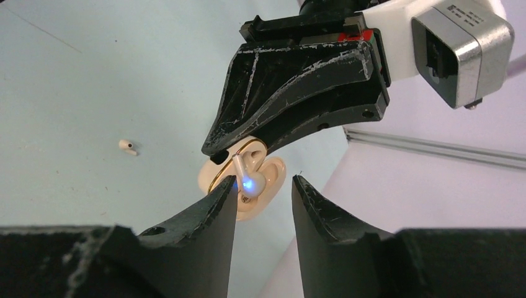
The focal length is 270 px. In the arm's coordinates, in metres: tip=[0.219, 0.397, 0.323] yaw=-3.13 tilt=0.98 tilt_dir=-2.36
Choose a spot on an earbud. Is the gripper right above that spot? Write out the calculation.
Earbud: at (252, 185)
Spot straight below the gripper: (214, 163)
Error right in the image ≈ 0.013 m
Error up in the image ≈ -0.014 m
Image right, in the arm's axes = (cos(yaw), sin(yaw)) = (cos(-3.13), sin(-3.13)) = (-1.000, -0.012)
Image up, in the arm's axes = (-sin(yaw), cos(yaw)) = (0.012, -1.000)
Move = error right · image right + error up · image up = 0.013 · (-1.000, -0.012) + (-0.014) · (0.012, -1.000) = (-0.013, 0.014) m
Target = tip + move = (0.219, 0.397) + (-0.013, 0.014) = (0.206, 0.411) m
Length of the move = √((-0.013)² + 0.014²) = 0.019 m
Lined up (within 0.02 m)? 0.019 < 0.02, so yes
